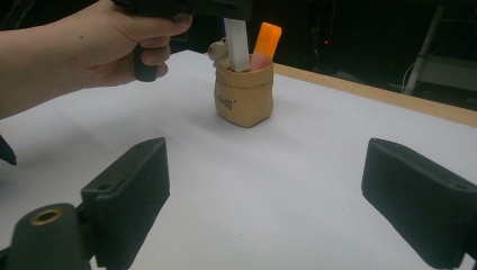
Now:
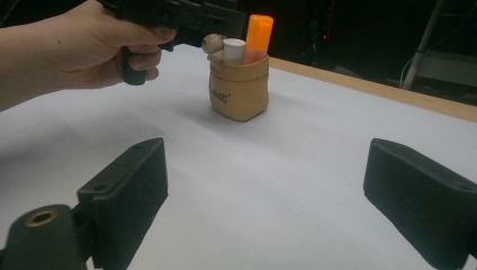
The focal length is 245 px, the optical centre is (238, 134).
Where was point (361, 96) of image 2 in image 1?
[363, 101]
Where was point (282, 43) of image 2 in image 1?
[285, 47]
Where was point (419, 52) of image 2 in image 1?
[420, 57]
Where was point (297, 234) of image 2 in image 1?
[302, 235]
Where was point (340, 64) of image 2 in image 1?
[342, 69]
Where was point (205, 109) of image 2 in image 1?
[210, 115]
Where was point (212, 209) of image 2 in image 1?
[219, 211]
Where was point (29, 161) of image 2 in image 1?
[43, 164]
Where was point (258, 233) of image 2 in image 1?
[264, 234]
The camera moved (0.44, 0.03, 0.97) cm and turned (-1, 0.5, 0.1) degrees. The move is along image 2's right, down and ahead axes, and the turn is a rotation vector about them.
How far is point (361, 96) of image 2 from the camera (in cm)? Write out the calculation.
Same point in image 1: (363, 101)
Lens distortion: small
Corrected for the turn = (363, 101) rotated by (1, -0.5, -0.1) degrees = (361, 97)
Disparity in y = 97 - 96 = 1 px, too small to triangulate
Depth by eye ≈ 37.6 cm
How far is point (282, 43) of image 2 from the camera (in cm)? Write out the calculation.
Same point in image 1: (285, 47)
Lens distortion: small
Corrected for the turn = (285, 47) rotated by (1, -0.5, -0.1) degrees = (283, 42)
Disparity in x = 283 - 282 = 1 px, too small to triangulate
Depth by eye ≈ 156.2 cm
